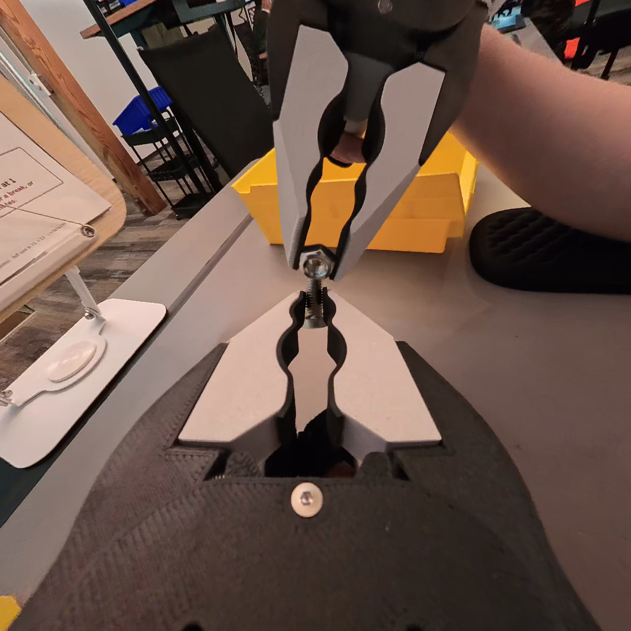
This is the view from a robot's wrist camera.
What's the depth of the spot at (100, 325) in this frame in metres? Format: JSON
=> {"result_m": 0.396}
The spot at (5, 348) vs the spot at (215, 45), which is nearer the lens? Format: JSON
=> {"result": "spot at (215, 45)"}
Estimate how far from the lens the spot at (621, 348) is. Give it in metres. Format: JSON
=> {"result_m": 0.208}
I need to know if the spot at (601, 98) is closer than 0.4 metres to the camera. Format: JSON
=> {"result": true}
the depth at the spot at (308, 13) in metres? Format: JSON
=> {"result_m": 0.113}
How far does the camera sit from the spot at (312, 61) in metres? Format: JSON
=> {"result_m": 0.115}
